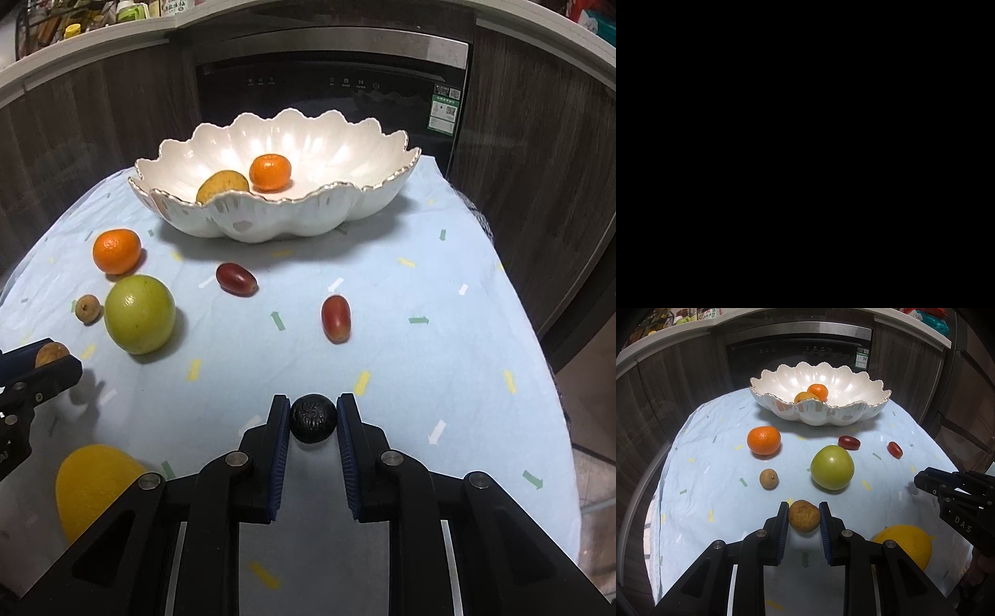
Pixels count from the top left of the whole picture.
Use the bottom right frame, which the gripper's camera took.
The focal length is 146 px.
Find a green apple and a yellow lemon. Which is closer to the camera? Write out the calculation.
Green apple: at (832, 468), depth ~ 14.0 cm
Yellow lemon: at (909, 544), depth ~ 7.8 cm
Compare the depths: 7.8 < 14.0
Closer: yellow lemon
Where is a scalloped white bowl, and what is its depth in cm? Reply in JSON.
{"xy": [852, 413], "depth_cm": 18.0}
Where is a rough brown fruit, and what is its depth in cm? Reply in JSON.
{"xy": [804, 515], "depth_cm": 10.0}
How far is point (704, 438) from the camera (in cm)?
22.8
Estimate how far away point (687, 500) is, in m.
0.15
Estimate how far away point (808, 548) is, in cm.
12.4
